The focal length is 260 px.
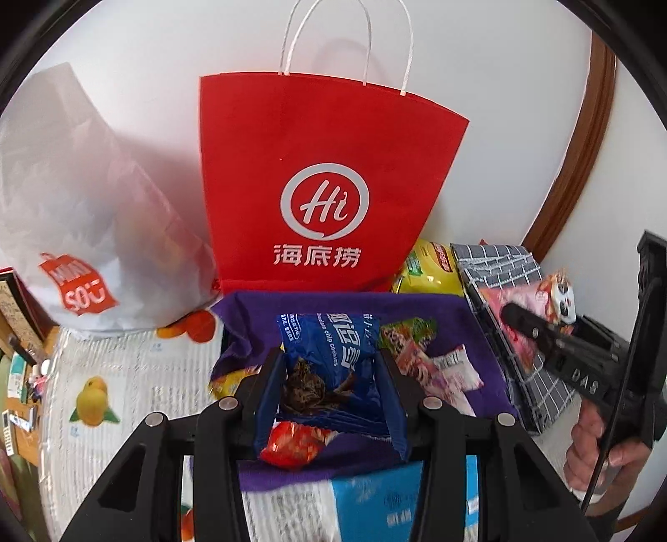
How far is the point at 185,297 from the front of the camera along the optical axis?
0.27 metres

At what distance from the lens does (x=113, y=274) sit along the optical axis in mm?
174

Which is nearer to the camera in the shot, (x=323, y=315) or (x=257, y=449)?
(x=257, y=449)

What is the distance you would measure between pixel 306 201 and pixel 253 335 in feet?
0.55

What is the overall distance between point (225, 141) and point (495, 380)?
38.9 centimetres

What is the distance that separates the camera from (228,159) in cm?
17.9

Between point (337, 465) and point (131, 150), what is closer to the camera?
point (337, 465)

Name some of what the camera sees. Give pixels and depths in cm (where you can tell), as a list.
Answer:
- purple cloth [438,309]: 34.8 cm
- white Miniso plastic bag [84,209]
- blue chocolate chip cookie packet [329,359]: 11.0 cm
- light blue pack [396,500]: 14.6 cm
- red paper bag [321,184]: 21.5 cm

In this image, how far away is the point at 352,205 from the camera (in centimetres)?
23.7

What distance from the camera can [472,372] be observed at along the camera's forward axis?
284mm

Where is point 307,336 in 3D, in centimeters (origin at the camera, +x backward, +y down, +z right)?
(-11.7, 2.2, -1.0)

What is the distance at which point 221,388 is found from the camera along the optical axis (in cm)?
17.3

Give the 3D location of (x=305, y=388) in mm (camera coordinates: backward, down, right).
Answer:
(-108, 44, -10)

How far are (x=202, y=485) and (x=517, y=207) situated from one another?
0.65m

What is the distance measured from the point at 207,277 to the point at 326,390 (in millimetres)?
258

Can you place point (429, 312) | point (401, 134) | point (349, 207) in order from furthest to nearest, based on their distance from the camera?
point (429, 312) → point (349, 207) → point (401, 134)

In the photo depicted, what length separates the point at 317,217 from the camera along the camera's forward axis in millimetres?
242

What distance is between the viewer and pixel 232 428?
67mm
